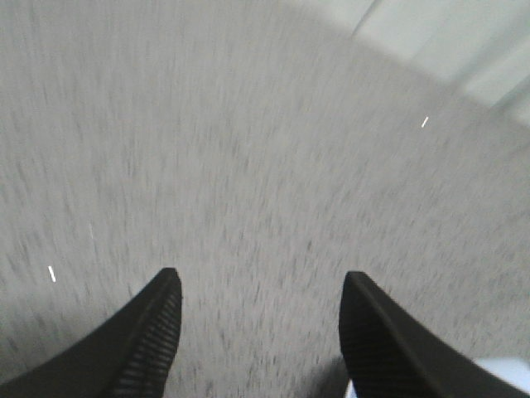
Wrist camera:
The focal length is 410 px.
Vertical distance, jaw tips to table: 0.10 m
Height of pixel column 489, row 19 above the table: 0.09 m
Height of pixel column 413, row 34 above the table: 0.03 m
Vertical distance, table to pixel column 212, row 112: 0.00 m
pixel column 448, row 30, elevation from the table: 0.05 m
